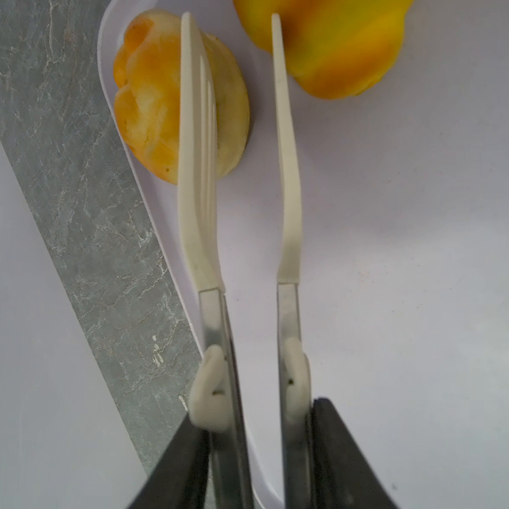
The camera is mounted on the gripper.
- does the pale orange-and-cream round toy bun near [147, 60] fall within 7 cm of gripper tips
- no
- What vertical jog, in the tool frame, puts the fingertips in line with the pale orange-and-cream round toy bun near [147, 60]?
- up by 10.1 cm
